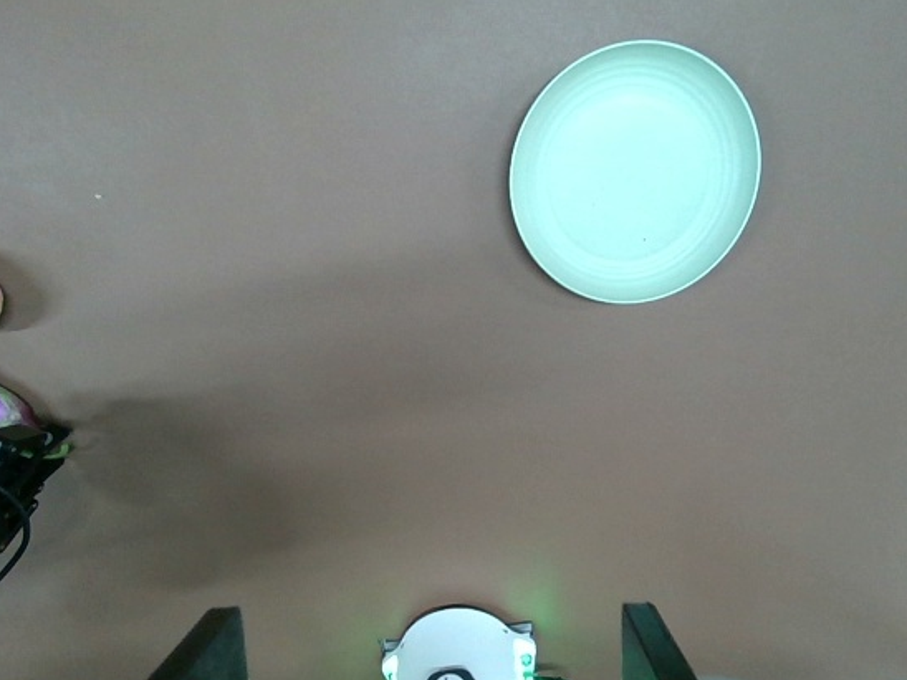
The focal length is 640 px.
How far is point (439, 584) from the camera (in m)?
0.744
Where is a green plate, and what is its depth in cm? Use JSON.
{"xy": [636, 169], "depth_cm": 57.6}
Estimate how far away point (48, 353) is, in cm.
63.8
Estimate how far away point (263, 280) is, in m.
0.614
